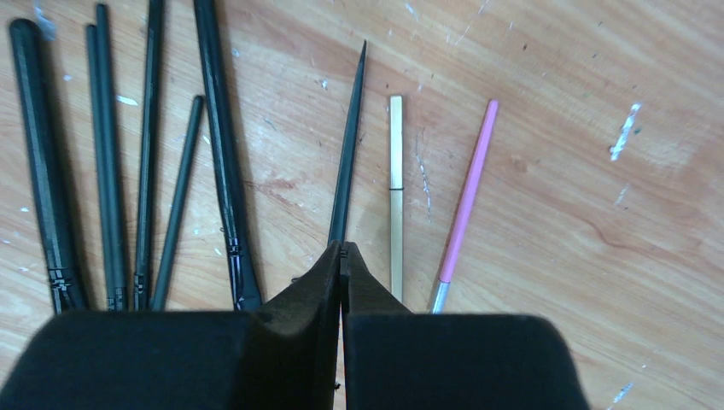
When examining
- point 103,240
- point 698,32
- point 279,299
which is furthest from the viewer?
point 103,240

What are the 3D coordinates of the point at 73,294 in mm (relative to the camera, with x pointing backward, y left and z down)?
(-176, 138, 45)

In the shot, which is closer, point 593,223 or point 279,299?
point 279,299

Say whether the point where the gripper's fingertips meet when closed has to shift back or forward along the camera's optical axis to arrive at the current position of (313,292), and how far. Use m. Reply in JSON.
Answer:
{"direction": "back", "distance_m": 0.059}

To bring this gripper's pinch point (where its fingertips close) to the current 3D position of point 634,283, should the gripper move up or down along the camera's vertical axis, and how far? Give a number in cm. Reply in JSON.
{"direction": "down", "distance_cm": 2.0}

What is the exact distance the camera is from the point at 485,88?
0.509 feet

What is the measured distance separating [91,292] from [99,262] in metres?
0.018

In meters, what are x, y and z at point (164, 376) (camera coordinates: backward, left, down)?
(-0.030, 0.016, 0.014)

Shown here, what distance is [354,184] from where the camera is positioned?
0.168 m

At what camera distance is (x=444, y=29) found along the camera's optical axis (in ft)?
0.490

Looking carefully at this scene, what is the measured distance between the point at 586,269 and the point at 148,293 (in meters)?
0.217

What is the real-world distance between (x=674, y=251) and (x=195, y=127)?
0.755ft

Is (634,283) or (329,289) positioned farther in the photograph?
(634,283)

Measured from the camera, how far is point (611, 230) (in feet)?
0.561

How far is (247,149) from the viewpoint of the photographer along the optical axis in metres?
0.165

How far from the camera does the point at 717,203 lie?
16.6cm

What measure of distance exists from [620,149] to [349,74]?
0.124 m

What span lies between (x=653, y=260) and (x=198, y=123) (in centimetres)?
22.2

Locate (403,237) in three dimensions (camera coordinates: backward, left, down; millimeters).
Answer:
(-175, -21, 17)

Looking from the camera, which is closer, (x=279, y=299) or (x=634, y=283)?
(x=279, y=299)

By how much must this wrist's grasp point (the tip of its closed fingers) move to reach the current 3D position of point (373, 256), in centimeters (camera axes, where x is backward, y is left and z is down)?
(-2.9, -1.3, 0.7)

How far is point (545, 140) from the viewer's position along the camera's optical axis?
16.1cm

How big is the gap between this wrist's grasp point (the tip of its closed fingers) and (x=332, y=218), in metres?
0.027

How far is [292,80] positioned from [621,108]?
0.142 metres

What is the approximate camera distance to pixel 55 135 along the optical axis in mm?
161

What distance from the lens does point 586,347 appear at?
0.189 meters

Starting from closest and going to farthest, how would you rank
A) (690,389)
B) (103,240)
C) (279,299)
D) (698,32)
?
(279,299) < (698,32) < (103,240) < (690,389)
